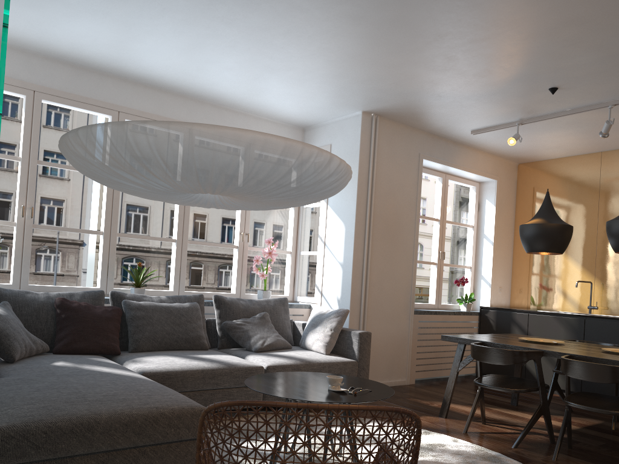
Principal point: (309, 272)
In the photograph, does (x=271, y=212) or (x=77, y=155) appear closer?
(x=77, y=155)

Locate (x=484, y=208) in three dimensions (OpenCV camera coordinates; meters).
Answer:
(2.26, -0.83, 6.90)

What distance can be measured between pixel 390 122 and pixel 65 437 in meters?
4.45

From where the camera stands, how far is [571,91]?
14.7ft

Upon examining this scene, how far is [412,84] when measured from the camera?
455 centimetres

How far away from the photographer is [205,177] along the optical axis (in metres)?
2.32

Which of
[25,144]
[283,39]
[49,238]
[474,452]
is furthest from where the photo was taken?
[49,238]

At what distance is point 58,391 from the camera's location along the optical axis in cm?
262

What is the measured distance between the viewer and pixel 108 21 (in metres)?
3.75

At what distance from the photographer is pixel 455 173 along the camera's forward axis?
6507 millimetres

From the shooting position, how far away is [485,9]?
10.8ft

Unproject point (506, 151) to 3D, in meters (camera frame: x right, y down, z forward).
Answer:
(2.40, -1.47, 6.52)

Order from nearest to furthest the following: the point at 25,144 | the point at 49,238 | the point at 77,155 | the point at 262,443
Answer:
the point at 262,443 < the point at 77,155 < the point at 25,144 < the point at 49,238

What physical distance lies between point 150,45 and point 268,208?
204 centimetres

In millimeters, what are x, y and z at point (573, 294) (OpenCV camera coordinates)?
(3162, 268, 6405)

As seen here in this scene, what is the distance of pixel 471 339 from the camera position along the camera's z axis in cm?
427

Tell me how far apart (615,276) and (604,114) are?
78.0 inches

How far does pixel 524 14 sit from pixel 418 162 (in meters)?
2.60

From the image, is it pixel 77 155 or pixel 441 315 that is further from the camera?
pixel 441 315

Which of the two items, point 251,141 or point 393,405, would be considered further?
point 393,405

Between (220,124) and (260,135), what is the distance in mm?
3497

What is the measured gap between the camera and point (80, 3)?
3.52m

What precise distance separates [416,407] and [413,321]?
1309mm
